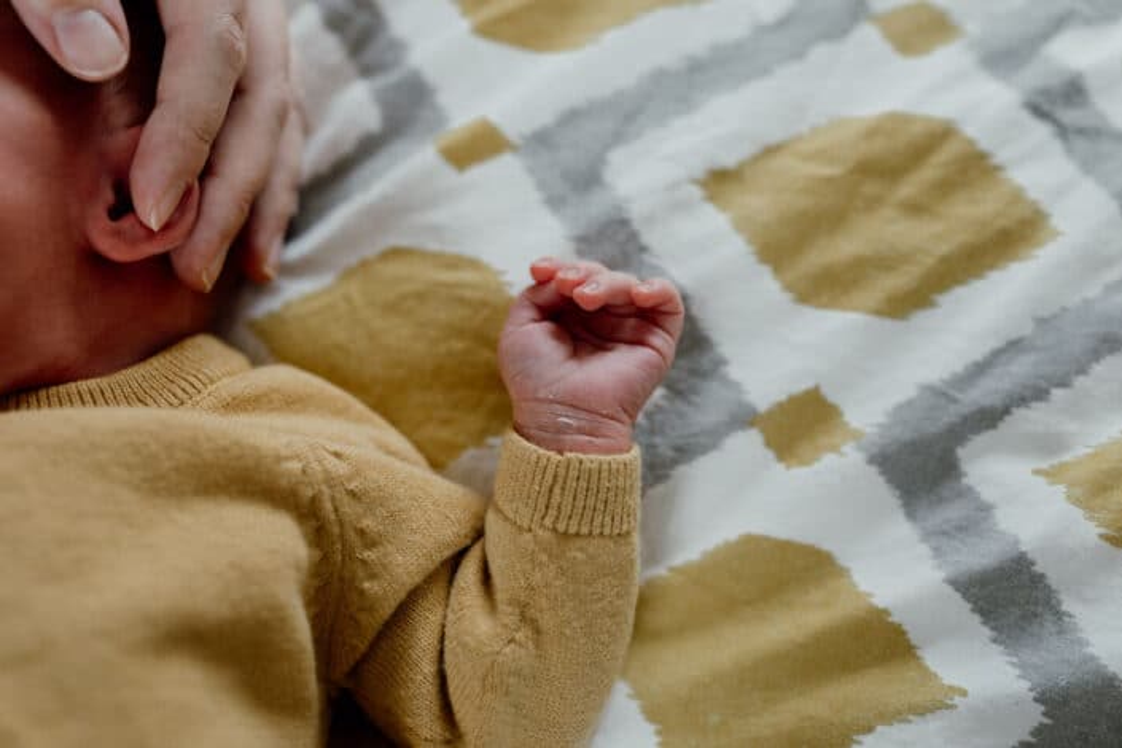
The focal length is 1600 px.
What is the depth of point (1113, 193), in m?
0.471
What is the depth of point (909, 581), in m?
0.446
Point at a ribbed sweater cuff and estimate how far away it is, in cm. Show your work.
Location: (567, 489)
Edge pixels: (497, 478), (638, 502)
Size in the image = √((638 - 497)² + (502 - 478)²) = 143 px
Actual size ≈ 4.0 cm
Distance = focal length × actual size / size in the image = 1600 × 4.0 / 143 = 44.8 cm
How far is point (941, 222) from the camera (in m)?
0.480
